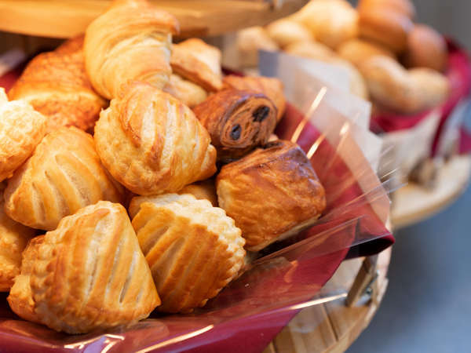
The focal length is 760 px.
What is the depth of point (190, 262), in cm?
45.3
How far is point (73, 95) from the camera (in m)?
0.530
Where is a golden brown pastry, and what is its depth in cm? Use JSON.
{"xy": [86, 274], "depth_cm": 42.6}
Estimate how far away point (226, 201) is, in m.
0.483
